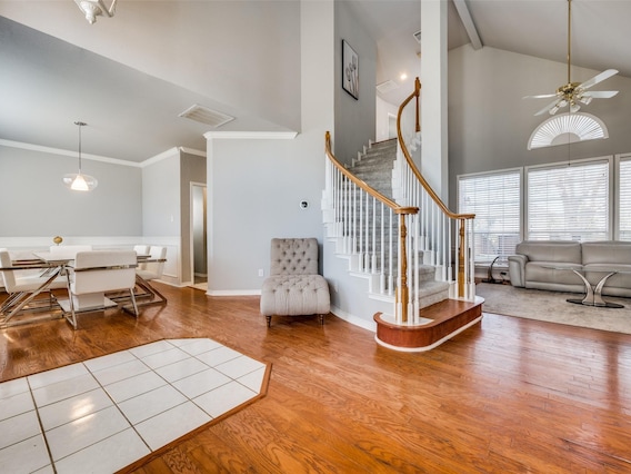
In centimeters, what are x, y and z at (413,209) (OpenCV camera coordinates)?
(86, -24, 244)

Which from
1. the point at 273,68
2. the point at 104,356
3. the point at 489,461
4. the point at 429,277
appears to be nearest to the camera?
the point at 489,461

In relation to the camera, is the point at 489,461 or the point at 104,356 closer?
the point at 489,461

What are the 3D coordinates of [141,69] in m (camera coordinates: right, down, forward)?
(-1.71, -1.65, 2.85)

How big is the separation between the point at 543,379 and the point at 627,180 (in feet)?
16.3

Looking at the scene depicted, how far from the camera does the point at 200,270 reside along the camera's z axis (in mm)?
7107

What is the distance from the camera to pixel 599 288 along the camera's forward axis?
378 cm

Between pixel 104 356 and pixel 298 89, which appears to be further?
pixel 298 89

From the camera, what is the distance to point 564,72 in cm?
510

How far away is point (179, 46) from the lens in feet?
10.2

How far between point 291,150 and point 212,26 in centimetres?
186

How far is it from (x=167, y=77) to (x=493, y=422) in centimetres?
399

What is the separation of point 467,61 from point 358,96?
3.11 meters

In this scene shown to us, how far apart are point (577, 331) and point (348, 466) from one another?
9.87 feet

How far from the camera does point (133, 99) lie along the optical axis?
11.3 feet

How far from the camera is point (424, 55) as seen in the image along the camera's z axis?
13.2 ft

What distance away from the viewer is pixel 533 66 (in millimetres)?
5436

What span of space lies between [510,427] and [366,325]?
1.63 metres

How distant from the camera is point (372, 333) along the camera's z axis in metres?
2.86

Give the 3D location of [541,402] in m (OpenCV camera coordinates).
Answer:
(1.37, 1.00, 1.67)

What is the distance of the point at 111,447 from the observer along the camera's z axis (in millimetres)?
1396

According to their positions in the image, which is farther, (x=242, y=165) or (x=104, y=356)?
(x=242, y=165)

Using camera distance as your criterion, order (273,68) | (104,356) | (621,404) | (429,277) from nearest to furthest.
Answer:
(621,404)
(104,356)
(429,277)
(273,68)
